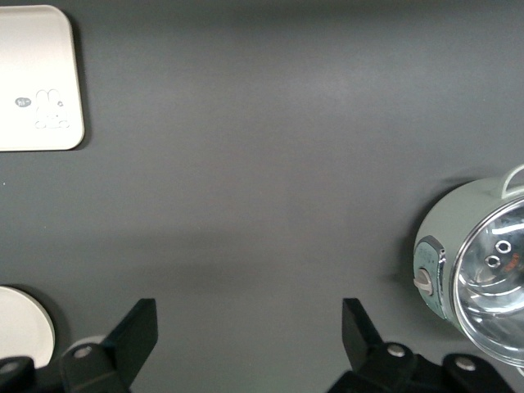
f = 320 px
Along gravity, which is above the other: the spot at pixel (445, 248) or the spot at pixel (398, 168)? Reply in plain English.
The spot at pixel (445, 248) is higher.

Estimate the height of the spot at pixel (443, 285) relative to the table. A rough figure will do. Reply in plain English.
Its height is 12 centimeters.

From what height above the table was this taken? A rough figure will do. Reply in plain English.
The camera is at 53 centimeters.

